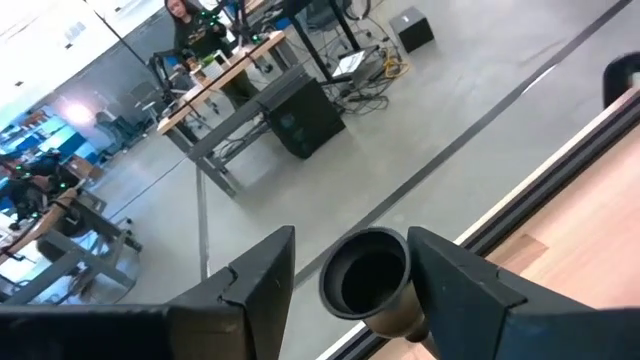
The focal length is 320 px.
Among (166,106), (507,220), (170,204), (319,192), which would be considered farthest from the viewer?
(170,204)

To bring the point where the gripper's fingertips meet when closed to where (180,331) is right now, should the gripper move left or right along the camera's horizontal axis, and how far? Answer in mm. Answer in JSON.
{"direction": "left", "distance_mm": 27}

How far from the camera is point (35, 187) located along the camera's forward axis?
2577 millimetres

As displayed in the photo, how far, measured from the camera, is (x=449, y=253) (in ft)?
0.27

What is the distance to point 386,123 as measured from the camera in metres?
2.38

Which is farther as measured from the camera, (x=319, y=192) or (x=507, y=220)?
(x=319, y=192)

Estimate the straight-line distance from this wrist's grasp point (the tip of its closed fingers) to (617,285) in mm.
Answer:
243

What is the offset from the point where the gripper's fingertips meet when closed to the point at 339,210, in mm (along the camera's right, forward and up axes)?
(90, 1856, -147)

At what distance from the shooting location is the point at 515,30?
227.5 centimetres

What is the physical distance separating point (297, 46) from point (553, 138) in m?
2.63

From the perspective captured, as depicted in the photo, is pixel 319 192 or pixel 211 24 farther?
pixel 211 24

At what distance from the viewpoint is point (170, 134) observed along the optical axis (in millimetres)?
2607

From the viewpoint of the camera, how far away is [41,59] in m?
3.95

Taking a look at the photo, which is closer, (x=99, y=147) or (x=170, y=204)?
(x=170, y=204)

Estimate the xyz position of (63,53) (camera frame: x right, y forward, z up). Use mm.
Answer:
(-3257, 4022, 1627)

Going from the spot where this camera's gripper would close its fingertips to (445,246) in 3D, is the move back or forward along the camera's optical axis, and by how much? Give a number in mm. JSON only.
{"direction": "back", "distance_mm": 22}

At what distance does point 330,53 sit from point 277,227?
227.3 cm

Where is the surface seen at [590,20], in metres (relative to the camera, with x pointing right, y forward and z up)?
(1.591, 1.907, 0.967)

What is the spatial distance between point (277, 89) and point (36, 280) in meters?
2.36

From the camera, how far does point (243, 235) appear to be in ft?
7.72

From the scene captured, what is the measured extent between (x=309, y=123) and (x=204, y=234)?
126.8cm

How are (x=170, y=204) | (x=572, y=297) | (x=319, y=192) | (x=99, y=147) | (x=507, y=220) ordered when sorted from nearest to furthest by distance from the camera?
(x=572, y=297) < (x=507, y=220) < (x=319, y=192) < (x=170, y=204) < (x=99, y=147)

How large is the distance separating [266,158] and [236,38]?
3.617 ft

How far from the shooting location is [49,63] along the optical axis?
13.121 feet

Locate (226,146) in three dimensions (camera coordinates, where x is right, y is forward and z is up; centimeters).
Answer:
(-92.2, 309.7, 35.0)

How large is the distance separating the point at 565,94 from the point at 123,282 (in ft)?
11.09

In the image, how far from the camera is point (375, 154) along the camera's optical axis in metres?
2.17
